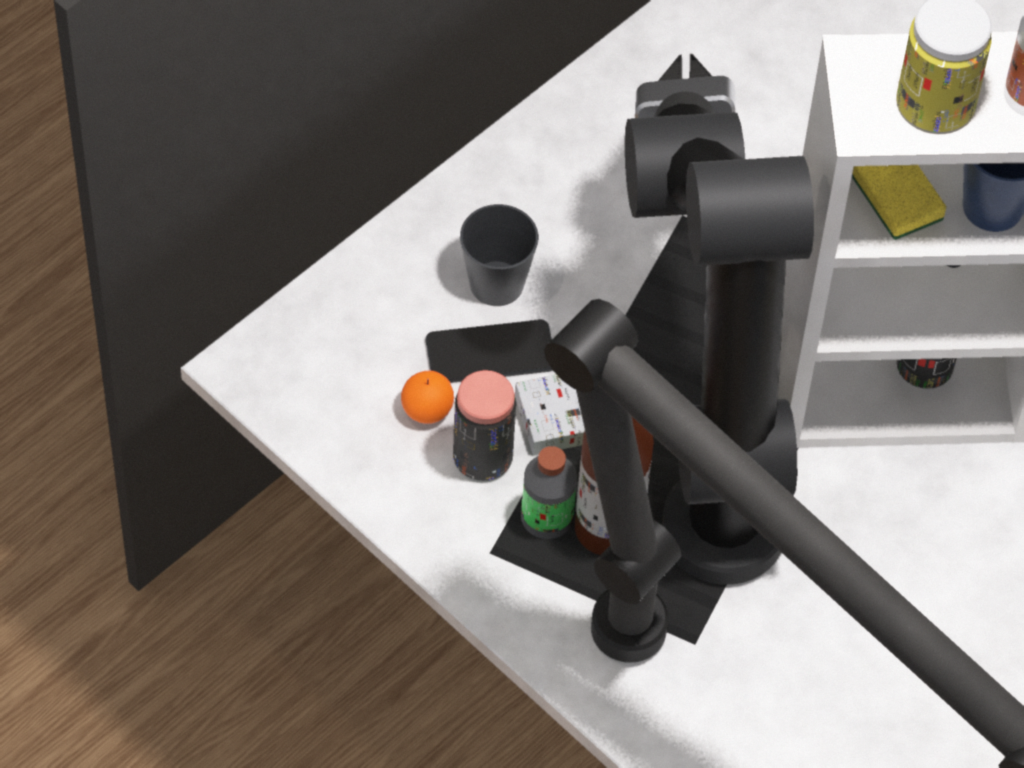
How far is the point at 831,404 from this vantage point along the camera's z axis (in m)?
3.96

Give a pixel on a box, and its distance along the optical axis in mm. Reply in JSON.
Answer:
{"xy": [549, 413], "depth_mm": 3927}

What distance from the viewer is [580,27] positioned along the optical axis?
449.1cm

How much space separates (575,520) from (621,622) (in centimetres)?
16.5

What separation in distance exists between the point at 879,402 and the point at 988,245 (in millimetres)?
373

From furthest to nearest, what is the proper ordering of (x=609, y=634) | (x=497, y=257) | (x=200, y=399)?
1. (x=200, y=399)
2. (x=497, y=257)
3. (x=609, y=634)

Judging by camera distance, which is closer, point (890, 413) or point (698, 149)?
point (698, 149)

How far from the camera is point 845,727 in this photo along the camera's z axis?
12.344ft

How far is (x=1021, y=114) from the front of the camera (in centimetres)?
350.0

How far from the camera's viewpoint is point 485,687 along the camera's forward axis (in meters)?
4.54

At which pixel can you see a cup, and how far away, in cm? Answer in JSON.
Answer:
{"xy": [498, 252], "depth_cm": 405.5}

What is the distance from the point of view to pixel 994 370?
399.1 cm

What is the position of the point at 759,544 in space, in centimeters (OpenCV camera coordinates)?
(27.4, 17.8, 383.9)

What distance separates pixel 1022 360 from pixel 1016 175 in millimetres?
308

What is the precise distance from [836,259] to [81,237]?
1590 mm

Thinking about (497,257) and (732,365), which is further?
(497,257)

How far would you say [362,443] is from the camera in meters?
3.93

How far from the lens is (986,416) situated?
12.983 feet

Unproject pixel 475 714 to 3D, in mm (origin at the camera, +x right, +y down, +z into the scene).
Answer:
(-48, 431, 4521)
